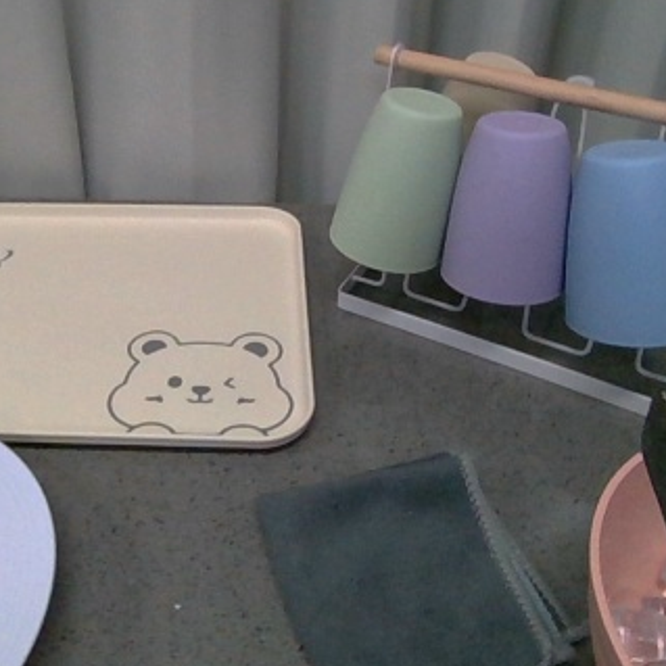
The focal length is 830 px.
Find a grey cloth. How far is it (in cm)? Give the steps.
Pixel: (420, 612)
Edges: (292, 622), (522, 559)
Size in the image = √((522 - 292)² + (622 - 559)²) = 238 px
Real size ≈ 11.9 cm
Distance = focal length · real size / size in the image = 830 · 11.9 / 238 = 41.5 cm
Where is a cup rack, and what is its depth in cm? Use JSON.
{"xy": [529, 341], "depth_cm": 56.2}
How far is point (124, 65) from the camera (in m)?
0.694
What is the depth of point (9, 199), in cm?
76.1
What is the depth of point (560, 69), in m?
0.722
